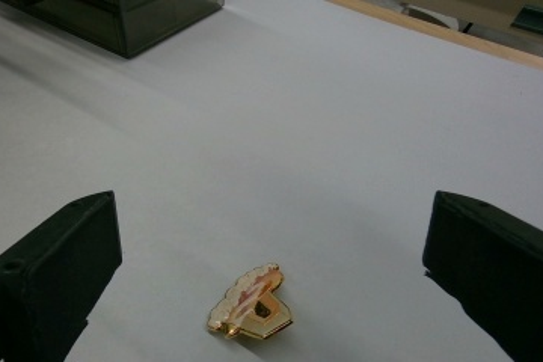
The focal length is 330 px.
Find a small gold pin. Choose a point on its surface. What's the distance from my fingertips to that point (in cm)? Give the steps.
Where the fingertips would meet: pixel (268, 199), depth ≈ 11.2 cm
Small gold pin: pixel (251, 312), depth ≈ 12.7 cm
Forward = object depth - fingertip depth = 12.7 - 11.2 = 1.5 cm
Right of the fingertips ≈ -0.5 cm
Down from the fingertips ≈ 4.5 cm
Distance = √(forward² + right² + down²) = √(1.5² + (-0.5)² + 4.5²) = 4.8 cm
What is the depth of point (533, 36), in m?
1.073
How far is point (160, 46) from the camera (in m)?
0.270
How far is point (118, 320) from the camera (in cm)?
13.0
